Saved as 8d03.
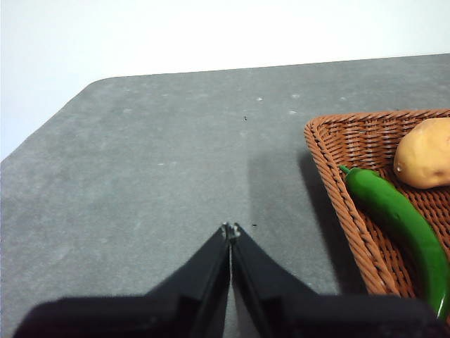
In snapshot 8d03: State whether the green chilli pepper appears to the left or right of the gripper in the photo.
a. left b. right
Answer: b.
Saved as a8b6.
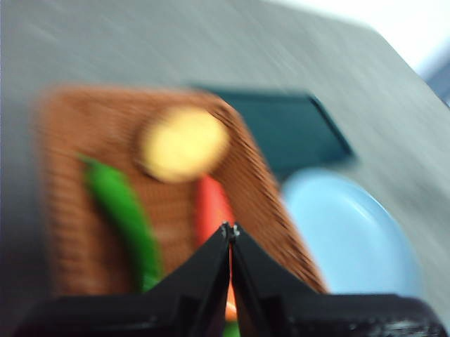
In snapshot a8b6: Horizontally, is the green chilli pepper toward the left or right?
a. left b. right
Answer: a.
